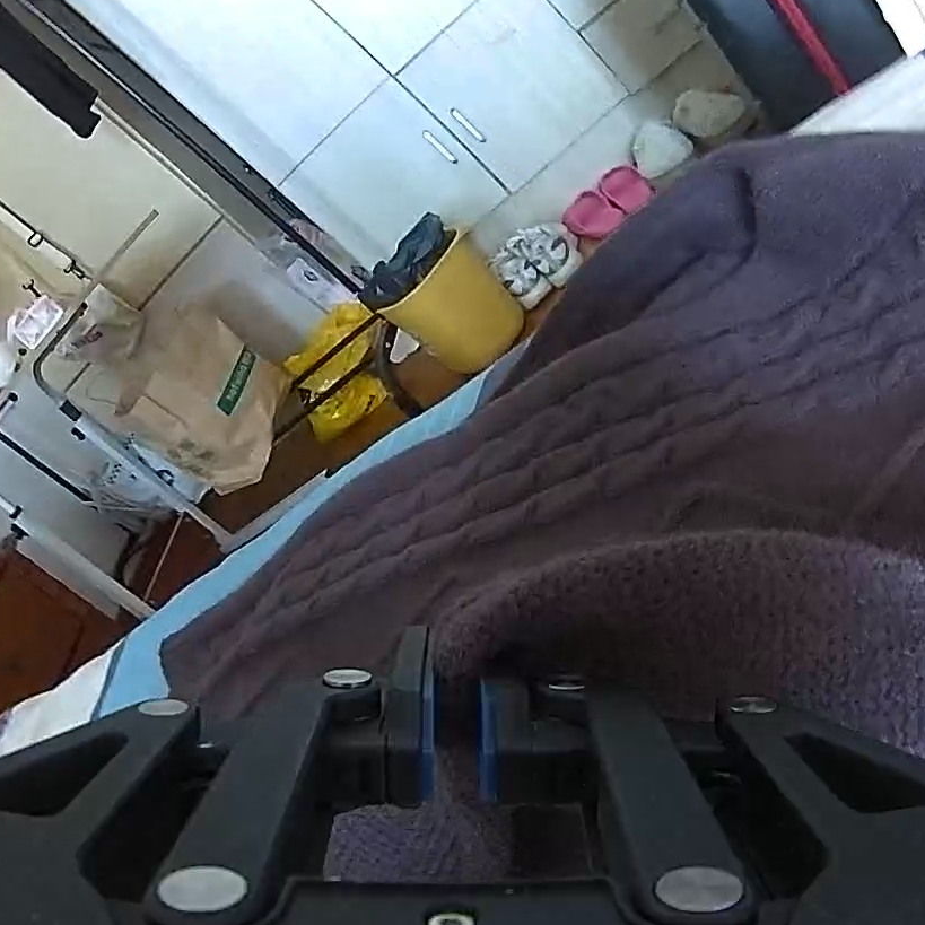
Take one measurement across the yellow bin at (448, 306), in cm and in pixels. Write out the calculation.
True span ≈ 18.9 cm
Edges: (426, 347), (496, 279)
Span in pixels = √((496 - 426)² + (347 - 279)²) = 98 px
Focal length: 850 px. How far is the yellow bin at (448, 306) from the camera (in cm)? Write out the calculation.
Depth = focal length · true span / span in pixels = 850 · 18.9 / 98 = 163.9 cm
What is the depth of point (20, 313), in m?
1.477
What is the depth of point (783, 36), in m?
0.886
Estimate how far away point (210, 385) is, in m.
1.706
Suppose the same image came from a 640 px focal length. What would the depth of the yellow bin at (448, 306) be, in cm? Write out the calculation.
Depth = focal length · true span / span in pixels = 640 · 18.9 / 98 = 123.4 cm
